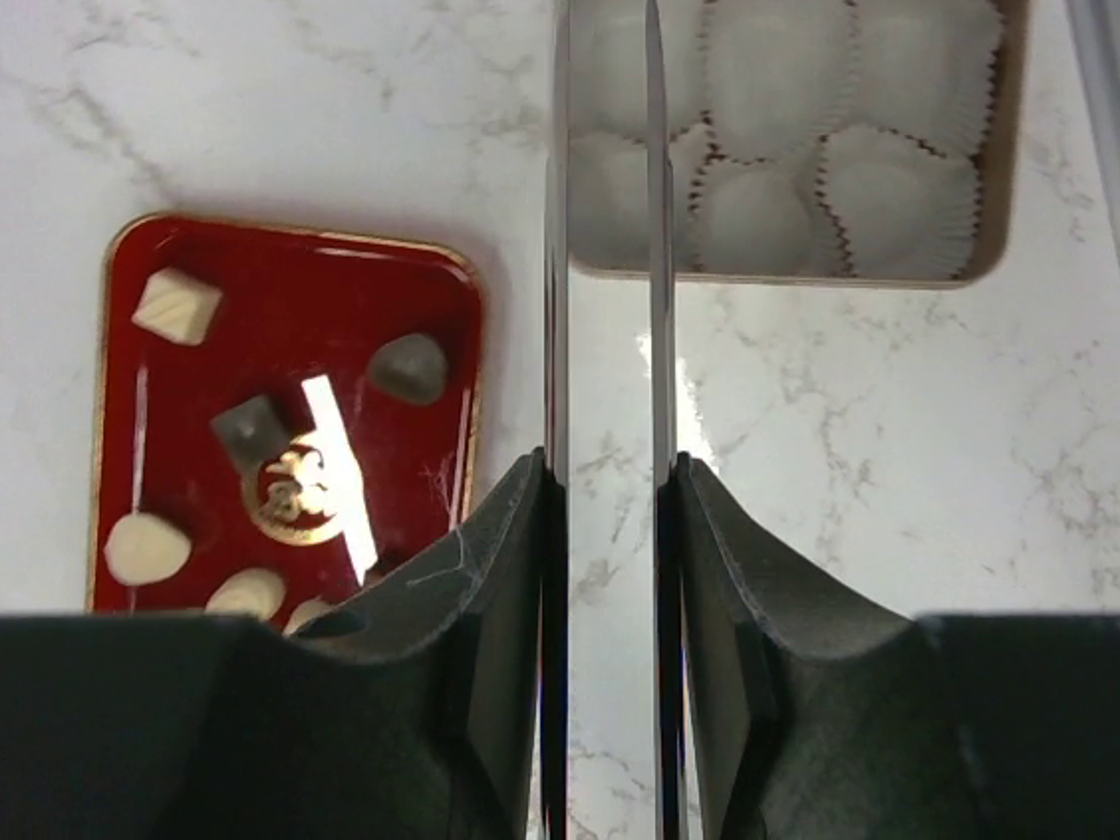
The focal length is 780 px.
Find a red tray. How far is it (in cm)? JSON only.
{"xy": [312, 298], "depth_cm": 35.4}
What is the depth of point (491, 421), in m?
0.366
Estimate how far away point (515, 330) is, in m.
0.361
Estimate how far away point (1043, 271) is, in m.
0.369
